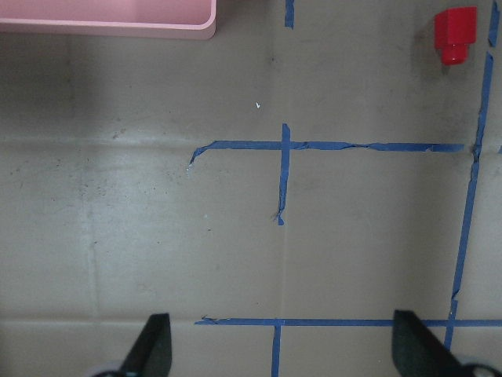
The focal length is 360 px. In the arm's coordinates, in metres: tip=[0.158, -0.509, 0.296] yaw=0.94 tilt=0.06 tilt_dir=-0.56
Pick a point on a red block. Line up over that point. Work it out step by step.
Red block: at (456, 23)
Where the gripper would land: (261, 198)
Offset right in the image ≈ 0.212 m
Offset up in the image ≈ 0.196 m
Image right, in the arm's axes = (cos(yaw), sin(yaw)) = (cos(0.94), sin(0.94)) = (0.590, 0.808)
Image up, in the arm's axes = (-sin(yaw), cos(yaw)) = (-0.808, 0.590)
Move = offset right * image right + offset up * image up = 0.212 * (0.590, 0.808) + 0.196 * (-0.808, 0.590) = (-0.033, 0.287) m
Target = tip + move = (0.158, -0.509) + (-0.033, 0.287) = (0.125, -0.222) m
Length of the move = sqrt((-0.033)^2 + 0.287^2) = 0.289 m
Lined up before the move (within 0.02 m)? 0.289 >= 0.02, so no
